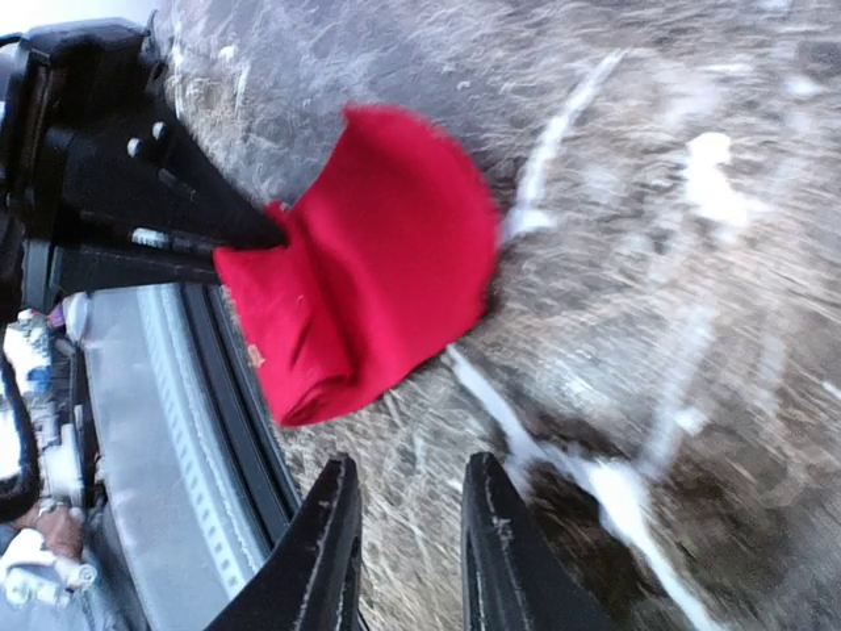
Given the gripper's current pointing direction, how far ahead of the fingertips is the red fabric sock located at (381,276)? I'd say 0.065 meters.
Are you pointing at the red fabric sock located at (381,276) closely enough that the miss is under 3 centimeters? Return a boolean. true
